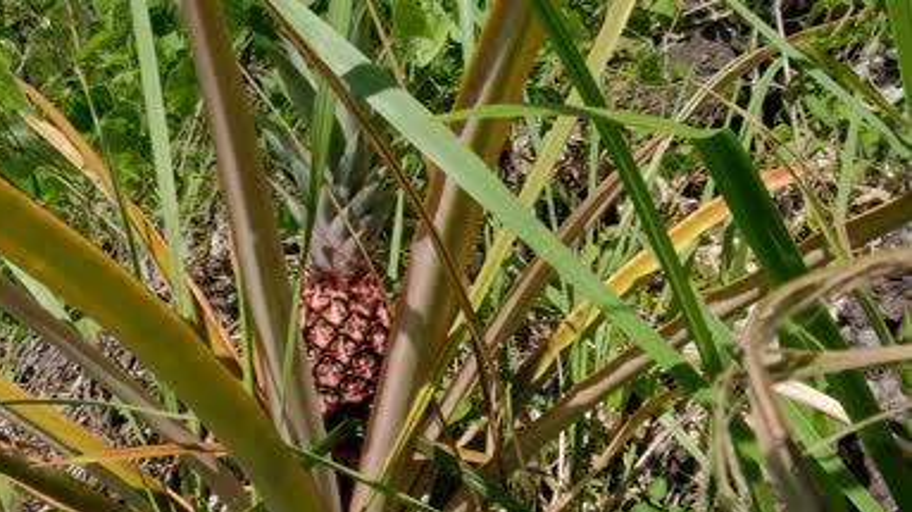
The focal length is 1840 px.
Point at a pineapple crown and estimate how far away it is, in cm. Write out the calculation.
Pixel: (341, 175)
Edges: (284, 48), (360, 265)
Span in pixels = √((360 − 284)² + (265 − 48)²) = 230 px
Real span ≈ 16.7 cm
Depth = focal length × real span / span in pixels = 1840 × 16.7 / 230 = 133.6 cm
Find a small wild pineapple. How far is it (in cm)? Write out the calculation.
Pixel: (336, 253)
Edges: (289, 48), (355, 415)
Span in pixels = √((355 − 289)² + (415 − 48)²) = 373 px
Real span ≈ 26.9 cm
Depth = focal length × real span / span in pixels = 1840 × 26.9 / 373 = 132.7 cm
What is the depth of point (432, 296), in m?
1.09
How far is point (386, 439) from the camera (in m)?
1.14
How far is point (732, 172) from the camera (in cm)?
90.2
